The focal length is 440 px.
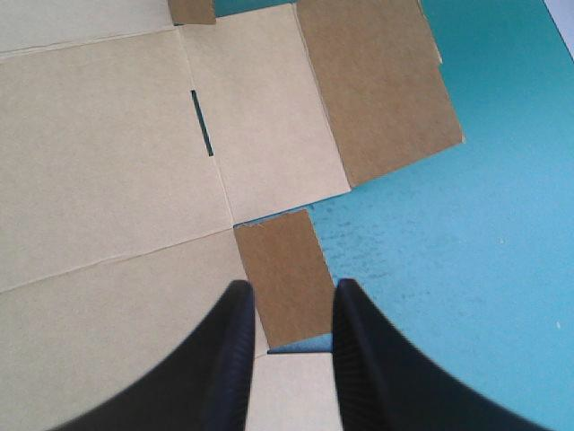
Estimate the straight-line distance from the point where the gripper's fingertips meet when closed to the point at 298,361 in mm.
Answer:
238

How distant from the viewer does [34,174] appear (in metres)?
0.33

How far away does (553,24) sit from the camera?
0.46m

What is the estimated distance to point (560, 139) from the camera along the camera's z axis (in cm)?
43.0

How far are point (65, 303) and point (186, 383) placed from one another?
0.28 meters

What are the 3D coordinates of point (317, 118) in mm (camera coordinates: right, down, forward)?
(28, -66, 384)

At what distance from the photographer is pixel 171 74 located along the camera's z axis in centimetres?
36.5

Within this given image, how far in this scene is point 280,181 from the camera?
0.37 metres

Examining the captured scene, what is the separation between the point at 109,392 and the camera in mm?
309

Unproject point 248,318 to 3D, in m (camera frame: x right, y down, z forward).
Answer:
(-0.009, 0.029, 0.104)

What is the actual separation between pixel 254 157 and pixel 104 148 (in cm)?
11.5

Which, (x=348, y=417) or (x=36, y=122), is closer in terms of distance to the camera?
(x=348, y=417)

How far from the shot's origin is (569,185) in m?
0.42

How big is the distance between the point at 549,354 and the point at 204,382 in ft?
1.33

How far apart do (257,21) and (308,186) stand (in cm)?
15.4

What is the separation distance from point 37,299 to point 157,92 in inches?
6.94

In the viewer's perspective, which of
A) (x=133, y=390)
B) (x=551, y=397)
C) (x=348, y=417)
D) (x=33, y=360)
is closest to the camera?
(x=133, y=390)

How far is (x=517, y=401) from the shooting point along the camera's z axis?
0.37 metres

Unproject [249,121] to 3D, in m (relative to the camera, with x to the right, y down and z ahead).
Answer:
(-0.030, -0.061, 0.371)

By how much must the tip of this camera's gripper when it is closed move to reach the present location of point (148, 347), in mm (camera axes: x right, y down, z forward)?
(-100, 78, 197)

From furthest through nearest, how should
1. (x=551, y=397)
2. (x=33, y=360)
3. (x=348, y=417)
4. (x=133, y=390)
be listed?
(x=551, y=397), (x=33, y=360), (x=348, y=417), (x=133, y=390)

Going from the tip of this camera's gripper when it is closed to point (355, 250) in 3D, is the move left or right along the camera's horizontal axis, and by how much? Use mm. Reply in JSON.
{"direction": "right", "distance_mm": 56}

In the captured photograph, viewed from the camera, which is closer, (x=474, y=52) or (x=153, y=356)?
(x=153, y=356)

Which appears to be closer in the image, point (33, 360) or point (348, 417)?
point (348, 417)

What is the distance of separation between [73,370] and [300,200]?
20.4cm

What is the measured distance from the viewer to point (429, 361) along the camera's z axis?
3.18 inches

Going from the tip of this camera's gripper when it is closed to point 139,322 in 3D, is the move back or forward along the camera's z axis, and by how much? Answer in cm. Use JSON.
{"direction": "forward", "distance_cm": 19.9}
